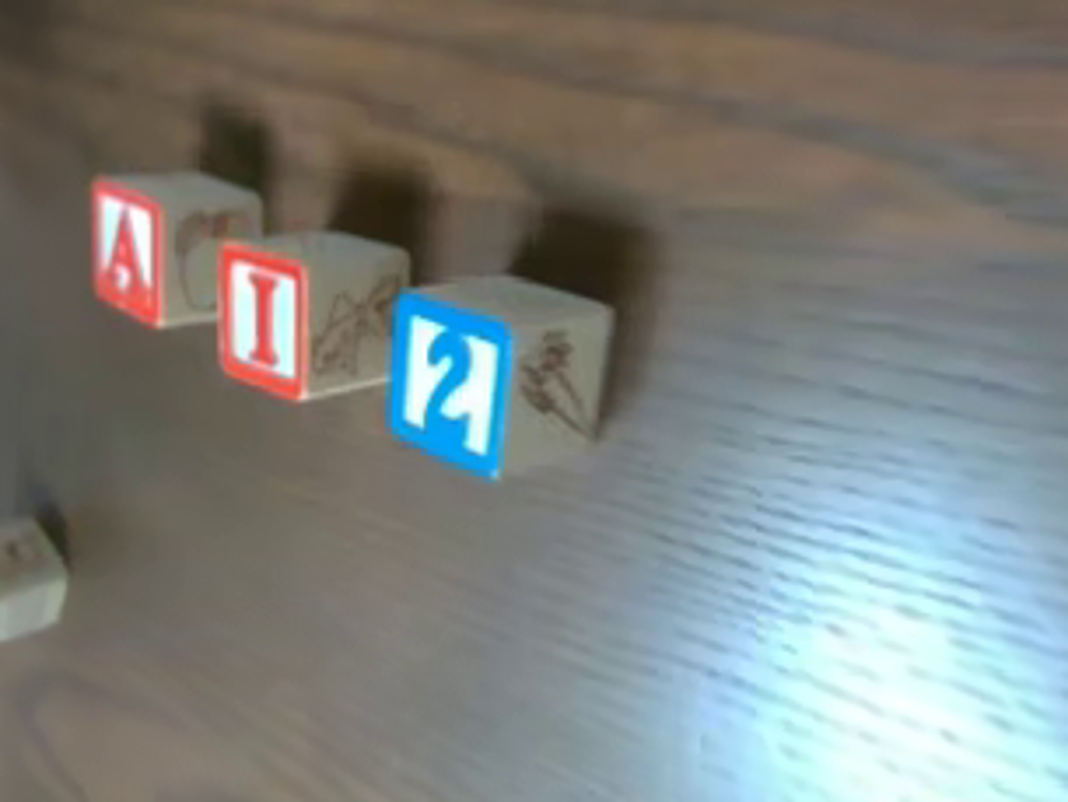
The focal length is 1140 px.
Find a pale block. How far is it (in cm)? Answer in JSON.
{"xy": [498, 341], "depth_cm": 20.0}
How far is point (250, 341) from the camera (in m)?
0.25
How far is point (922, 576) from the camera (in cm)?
19.1
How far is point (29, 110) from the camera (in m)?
0.34
